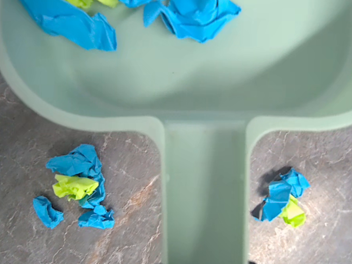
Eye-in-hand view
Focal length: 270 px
Estimate depth: the pale green dustpan at pixel (224, 67). (in centimetres) Number only. 11.6
Length of the straight line joining the pale green dustpan at pixel (224, 67) and point (141, 68)? (in centimetres) Number only. 3.7
Is the camera more than 20 centimeters away from point (288, 13)? No.
Tell me how far into the scene point (23, 15) sits, measured from the camera. (in centimetres) Number only. 10.4
From where this photo was taken, how far away is point (141, 68)? (in centimetres) Number only. 11.9
Identify whichever of point (276, 234) and point (229, 17) lies farther from the camera. point (276, 234)
Looking at this photo, is point (155, 94) or point (141, 182) farther from where the picture was taken? point (141, 182)
Roughly how far is point (229, 17) from point (23, 15) in the actual scene? (in centimetres) Number only. 8.0
